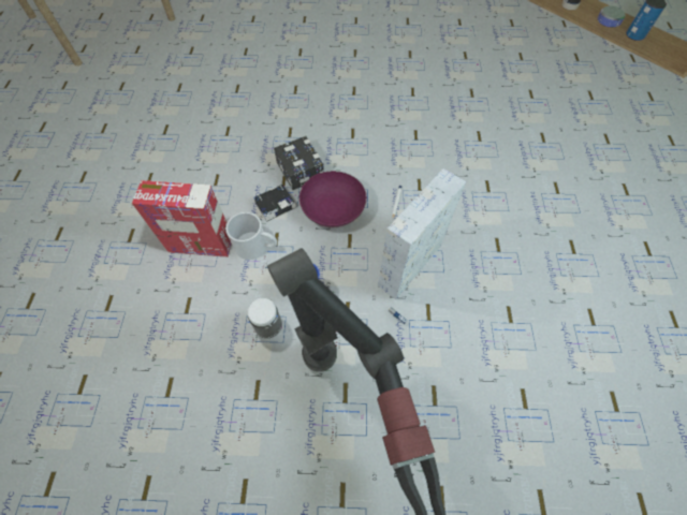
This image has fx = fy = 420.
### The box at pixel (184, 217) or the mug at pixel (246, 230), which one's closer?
It's the box.

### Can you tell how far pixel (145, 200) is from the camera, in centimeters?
Approximately 90.5cm.

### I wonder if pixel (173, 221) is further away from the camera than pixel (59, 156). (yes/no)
No

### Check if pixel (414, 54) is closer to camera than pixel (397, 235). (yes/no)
No

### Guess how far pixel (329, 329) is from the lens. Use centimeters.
Maybe 80.4cm.

